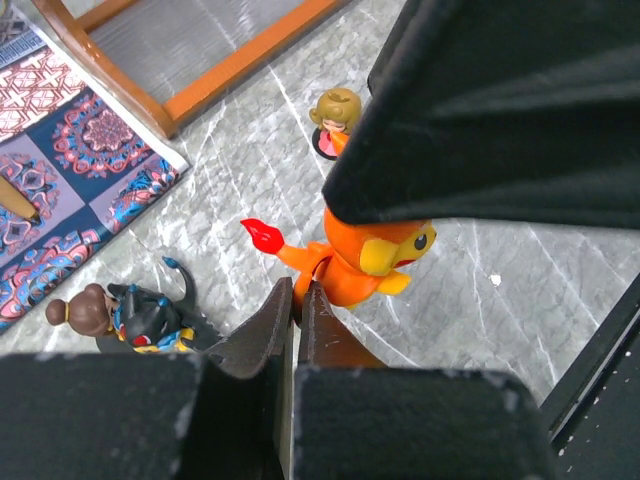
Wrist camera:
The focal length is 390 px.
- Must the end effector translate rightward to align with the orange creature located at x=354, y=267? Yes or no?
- yes
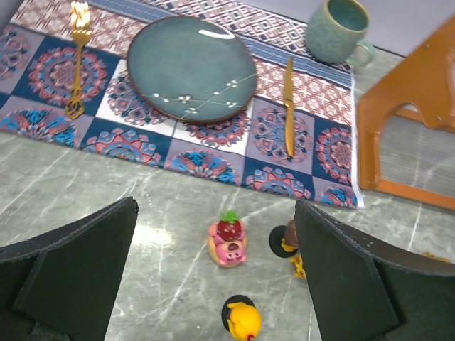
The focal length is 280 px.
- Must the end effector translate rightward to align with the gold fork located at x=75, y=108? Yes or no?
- no
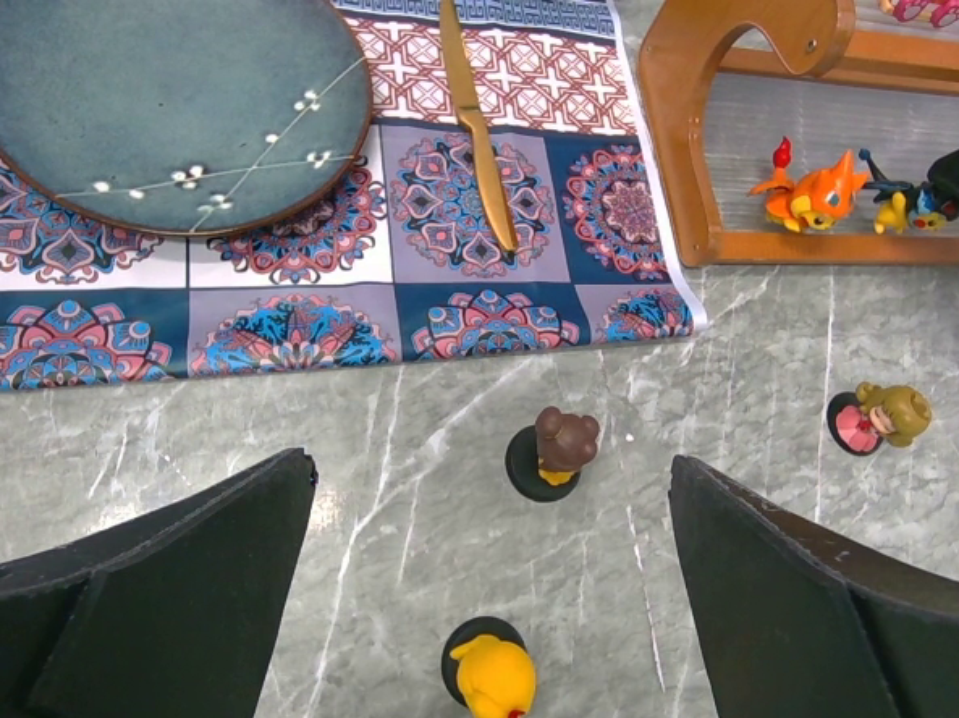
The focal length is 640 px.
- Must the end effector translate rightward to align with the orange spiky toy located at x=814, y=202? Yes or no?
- yes
